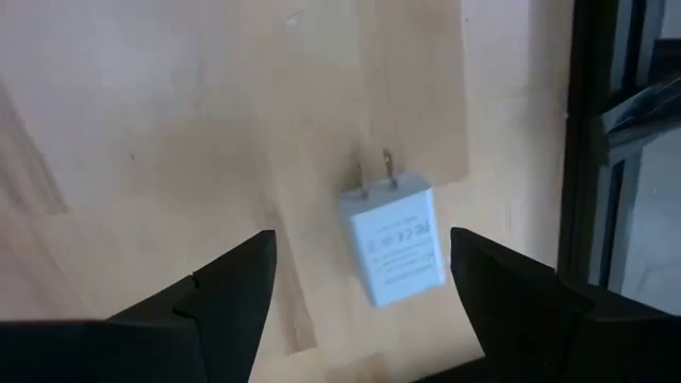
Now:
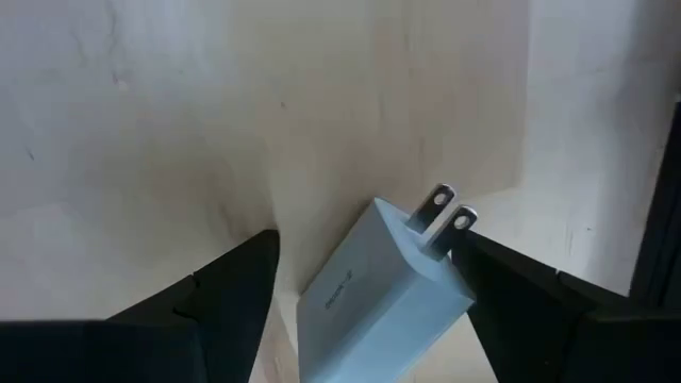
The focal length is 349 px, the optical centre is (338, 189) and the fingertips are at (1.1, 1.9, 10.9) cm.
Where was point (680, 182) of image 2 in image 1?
[574, 172]
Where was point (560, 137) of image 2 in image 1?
[492, 144]
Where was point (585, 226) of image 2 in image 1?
[519, 207]
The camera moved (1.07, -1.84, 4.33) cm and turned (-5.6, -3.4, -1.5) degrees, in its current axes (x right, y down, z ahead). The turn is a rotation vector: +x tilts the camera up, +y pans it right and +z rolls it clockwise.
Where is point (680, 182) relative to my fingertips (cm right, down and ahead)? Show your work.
Match in image 1: (574, 172)
Lens distortion: small
With the camera's turn undone = (574, 172) rotated by (5.6, 3.4, 1.5) degrees = (609, 143)
Disparity in x = 609 − 680 = -71 px
Pixels from centre = 609 − 338 = 271 px
Depth = (focal length × move right − pixels from centre × move ahead) ÷ disparity = (349 × 1.07 − 271 × 4.33) ÷ (-71) = (373.43 − 1173.43) ÷ (-71) = -800 ÷ (-71) = 11.3 cm
Right of the camera = (x − centre x) × depth ÷ focal length = (680 − 338) × 11.3 ÷ 349 = 11.1 cm
Down from the camera = (y − centre y) × depth ÷ focal length = (182 − 189) × 11.3 ÷ 349 = -0.2 cm
Offset = (right, down, depth) − fingertips = (11.1, -0.2, 11.3) − (1.1, 1.9, 10.9) = (10.0, -2.1, 0.4) cm
Would closing now pinch that exact spot? no
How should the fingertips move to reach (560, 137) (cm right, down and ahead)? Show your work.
Match in image 1: (492, 144)
Lens distortion: small
With the camera's turn undone = (492, 144) rotated by (5.6, 3.4, 1.5) degrees = (522, 111)
Disparity in x = 522 − 560 = -38 px
Pixels from centre = 522 − 338 = 184 px
Depth = (focal length × move right − pixels from centre × move ahead) ÷ disparity = (349 × 1.07 − 184 × 4.33) ÷ (-38) = (373.43 − 796.72) ÷ (-38) = -423.29 ÷ (-38) = 11.1 cm
Right of the camera = (x − centre x) × depth ÷ focal length = (560 − 338) × 11.1 ÷ 349 = 7.1 cm
Down from the camera = (y − centre y) × depth ÷ focal length = (137 − 189) × 11.1 ÷ 349 = -1.7 cm
Offset = (right, down, depth) − fingertips = (7.1, -1.7, 11.1) − (1.1, 1.9, 10.9) = (6.0, -3.6, 0.2) cm
Would closing now pinch that exact spot? no
